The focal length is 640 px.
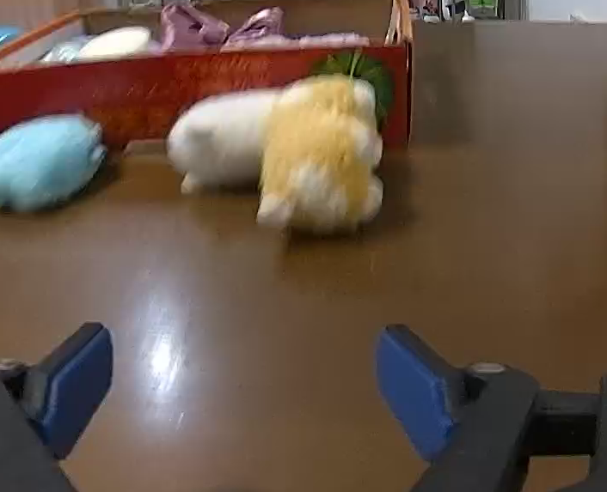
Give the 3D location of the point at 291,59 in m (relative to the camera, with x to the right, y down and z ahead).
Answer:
(-0.006, -0.110, 0.369)

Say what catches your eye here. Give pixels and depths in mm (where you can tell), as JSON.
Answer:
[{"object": "red cardboard box", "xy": [185, 90]}, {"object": "fluffy blue soft toy", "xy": [37, 161], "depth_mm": 345}]

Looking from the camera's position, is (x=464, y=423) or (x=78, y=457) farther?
(x=78, y=457)

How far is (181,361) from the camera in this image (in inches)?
9.34

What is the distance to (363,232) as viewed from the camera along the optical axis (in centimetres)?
31.2

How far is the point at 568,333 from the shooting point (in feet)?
0.763

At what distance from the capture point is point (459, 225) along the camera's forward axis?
31.1cm

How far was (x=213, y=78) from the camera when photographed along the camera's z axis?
1.253 ft

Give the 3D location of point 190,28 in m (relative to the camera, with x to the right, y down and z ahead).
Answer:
(-0.099, -0.192, 0.537)

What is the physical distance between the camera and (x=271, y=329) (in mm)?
252

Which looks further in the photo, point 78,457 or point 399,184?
point 399,184

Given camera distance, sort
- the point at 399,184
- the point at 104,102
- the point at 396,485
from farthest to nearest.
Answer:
the point at 104,102 → the point at 399,184 → the point at 396,485

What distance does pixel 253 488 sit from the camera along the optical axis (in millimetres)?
184

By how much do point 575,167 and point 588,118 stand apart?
92mm

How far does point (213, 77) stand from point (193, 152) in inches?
2.54

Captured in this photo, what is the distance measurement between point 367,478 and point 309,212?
0.137 m

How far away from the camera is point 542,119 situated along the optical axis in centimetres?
43.0

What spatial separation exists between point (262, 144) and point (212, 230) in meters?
0.053
